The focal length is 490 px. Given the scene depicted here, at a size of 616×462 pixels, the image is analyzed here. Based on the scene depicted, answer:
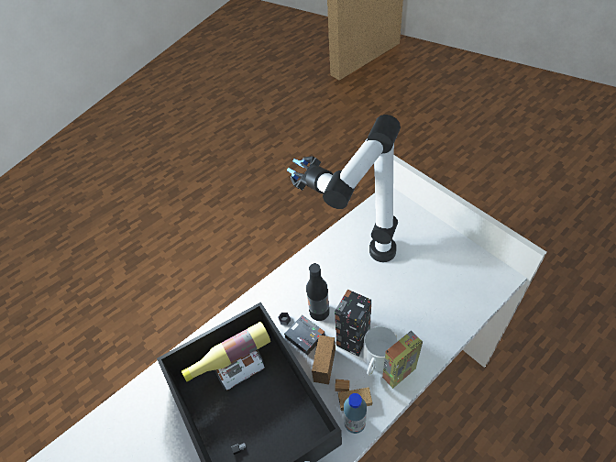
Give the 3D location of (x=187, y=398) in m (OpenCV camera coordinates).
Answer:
(-0.319, 0.444, 1.310)

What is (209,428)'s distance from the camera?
1.26 metres

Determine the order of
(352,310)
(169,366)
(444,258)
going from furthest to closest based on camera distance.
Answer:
(444,258), (169,366), (352,310)

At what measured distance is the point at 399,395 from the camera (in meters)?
1.27

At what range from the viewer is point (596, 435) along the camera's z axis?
1780mm

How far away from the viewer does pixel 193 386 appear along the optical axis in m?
1.33

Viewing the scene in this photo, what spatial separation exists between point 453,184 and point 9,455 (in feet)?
7.59

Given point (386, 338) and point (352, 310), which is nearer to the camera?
point (352, 310)

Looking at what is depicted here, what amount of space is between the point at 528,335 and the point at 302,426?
123.7 centimetres

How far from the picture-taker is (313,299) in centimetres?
133.0

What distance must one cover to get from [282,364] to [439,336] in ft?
1.46

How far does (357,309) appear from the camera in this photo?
47.70 inches

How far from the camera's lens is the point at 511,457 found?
175.8cm

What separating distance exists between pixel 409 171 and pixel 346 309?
0.60m

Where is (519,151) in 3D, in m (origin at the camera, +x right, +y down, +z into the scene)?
(1.186, -0.444, 2.718)

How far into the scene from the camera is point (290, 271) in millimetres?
1538

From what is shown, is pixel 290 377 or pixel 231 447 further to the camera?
pixel 290 377

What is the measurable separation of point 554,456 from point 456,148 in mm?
1639

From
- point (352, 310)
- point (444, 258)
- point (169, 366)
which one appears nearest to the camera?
point (352, 310)

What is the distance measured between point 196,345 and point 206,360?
2.63 inches

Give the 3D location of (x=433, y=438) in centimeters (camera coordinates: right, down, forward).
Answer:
(46.8, 77.7, 182.0)

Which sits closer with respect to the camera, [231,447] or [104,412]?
[231,447]

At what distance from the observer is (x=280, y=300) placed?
1.48m
